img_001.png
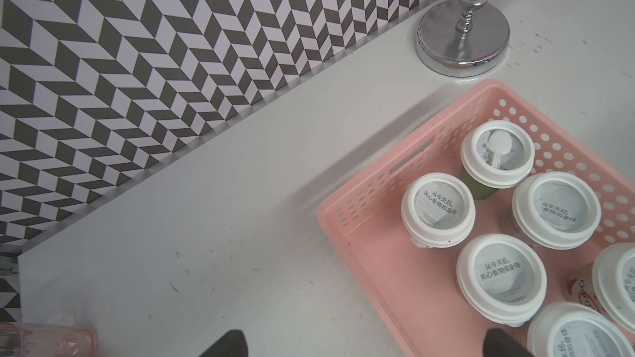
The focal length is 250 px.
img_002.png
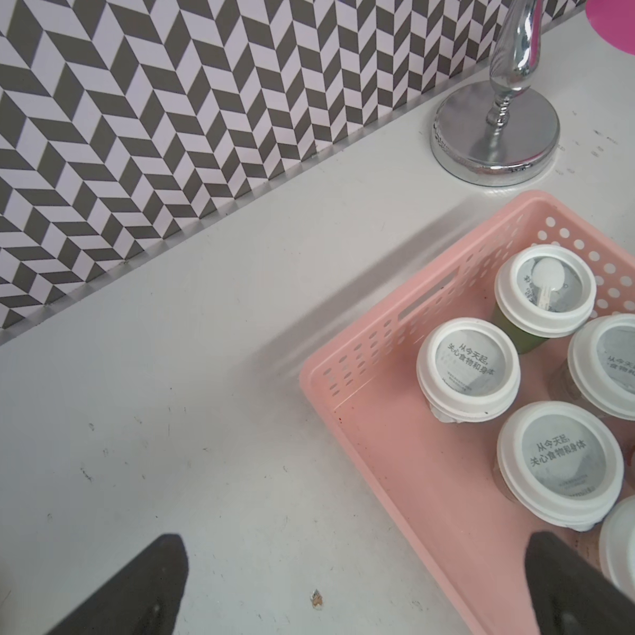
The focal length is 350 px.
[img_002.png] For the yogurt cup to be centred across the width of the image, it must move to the left.
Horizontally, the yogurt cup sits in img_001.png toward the right.
